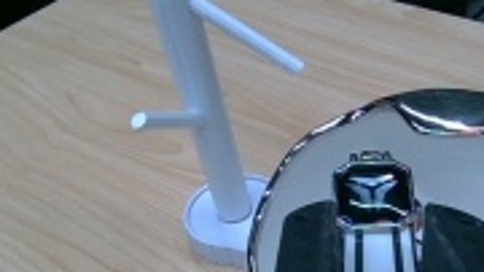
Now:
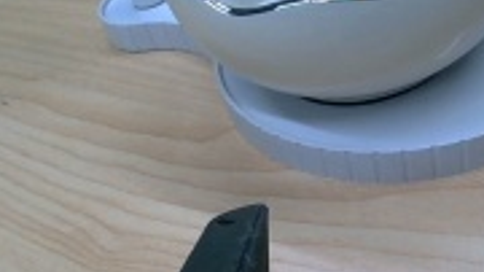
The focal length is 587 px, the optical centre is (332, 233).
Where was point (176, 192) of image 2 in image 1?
out of view
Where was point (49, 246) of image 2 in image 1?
out of view
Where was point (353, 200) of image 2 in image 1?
out of view
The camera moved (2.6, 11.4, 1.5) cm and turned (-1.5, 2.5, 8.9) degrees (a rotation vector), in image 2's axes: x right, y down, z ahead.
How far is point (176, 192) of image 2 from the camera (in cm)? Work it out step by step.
Match in image 1: out of view, so can't triangulate
Depth by eye: about 23.1 cm
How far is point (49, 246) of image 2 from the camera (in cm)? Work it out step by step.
Match in image 1: out of view, so can't triangulate
Depth by eye: about 22.6 cm
